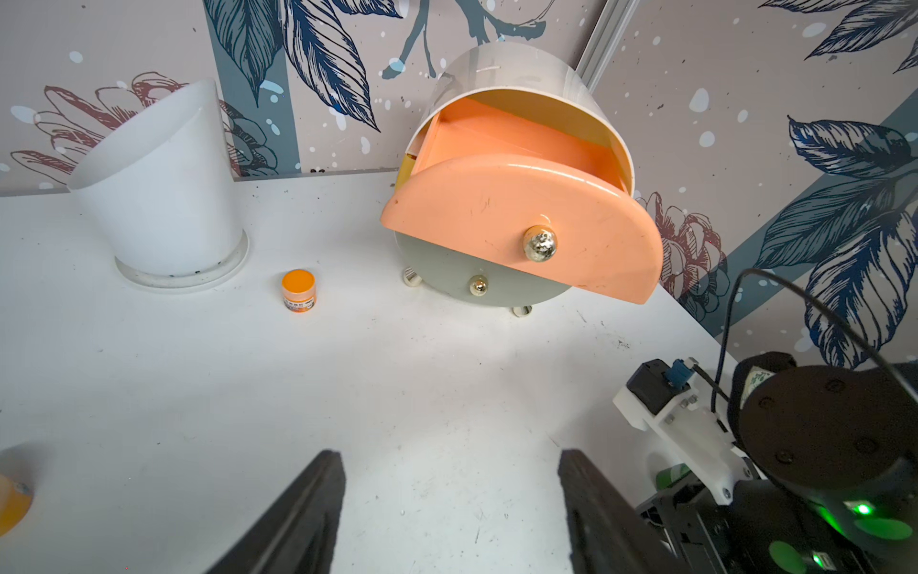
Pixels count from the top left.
Is the orange can at (298, 285) left or right of the gripper, and by how much?
a: 16.5 centimeters right b: 16.5 centimeters left
=> b
